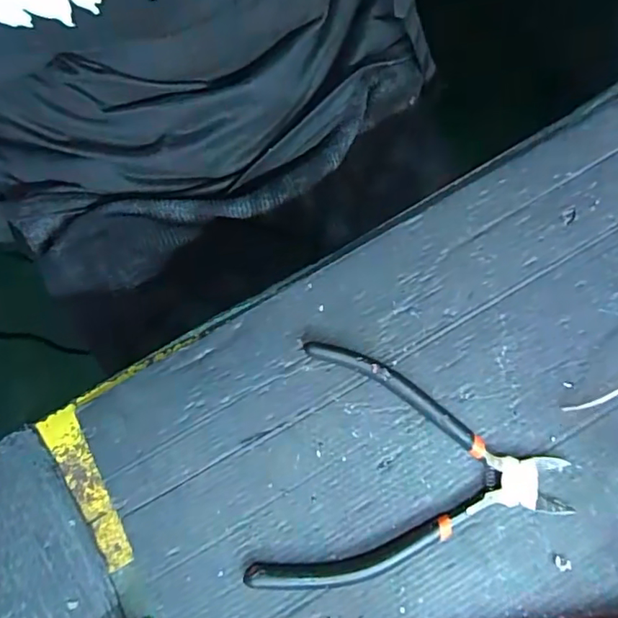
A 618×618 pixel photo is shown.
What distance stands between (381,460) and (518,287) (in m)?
0.124

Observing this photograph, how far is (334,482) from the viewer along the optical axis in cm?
28.0

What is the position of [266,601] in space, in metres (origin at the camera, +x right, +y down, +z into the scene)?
(-0.021, 0.146, 0.266)

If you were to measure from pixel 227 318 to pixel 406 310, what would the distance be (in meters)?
0.102

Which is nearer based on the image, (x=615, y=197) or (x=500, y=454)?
(x=500, y=454)

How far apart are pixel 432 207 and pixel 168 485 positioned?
21.4cm

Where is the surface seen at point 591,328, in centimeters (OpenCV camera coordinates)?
(15.6, 1.1, 29.3)

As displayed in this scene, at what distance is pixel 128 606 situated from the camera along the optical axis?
0.886ft

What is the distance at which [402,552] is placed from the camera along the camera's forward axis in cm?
26.1

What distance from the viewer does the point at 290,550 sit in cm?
27.2

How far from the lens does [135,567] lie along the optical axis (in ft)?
0.896

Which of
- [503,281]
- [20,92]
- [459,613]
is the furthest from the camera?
[20,92]

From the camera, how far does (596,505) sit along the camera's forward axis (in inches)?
10.76

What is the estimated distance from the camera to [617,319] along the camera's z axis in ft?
0.964

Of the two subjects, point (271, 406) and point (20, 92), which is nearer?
point (271, 406)

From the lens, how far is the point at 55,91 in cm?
33.4

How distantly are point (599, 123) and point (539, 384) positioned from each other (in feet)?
0.541

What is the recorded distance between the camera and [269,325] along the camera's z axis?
0.299 m

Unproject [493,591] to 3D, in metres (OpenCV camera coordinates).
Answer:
(0.092, 0.141, 0.264)

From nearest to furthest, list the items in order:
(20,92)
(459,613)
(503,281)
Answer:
(459,613) → (503,281) → (20,92)

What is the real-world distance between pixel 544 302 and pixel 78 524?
0.279 m

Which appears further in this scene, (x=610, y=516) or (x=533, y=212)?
(x=533, y=212)

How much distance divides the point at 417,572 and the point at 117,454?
0.550 feet
